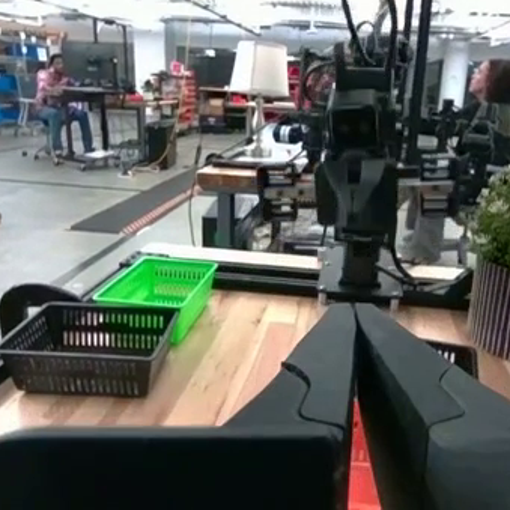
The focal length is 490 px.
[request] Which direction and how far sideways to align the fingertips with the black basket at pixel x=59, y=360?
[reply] Left 25.6 centimeters
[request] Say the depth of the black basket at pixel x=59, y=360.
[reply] 46.4 centimeters
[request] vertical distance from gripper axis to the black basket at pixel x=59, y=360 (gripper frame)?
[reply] Down 20.9 centimeters
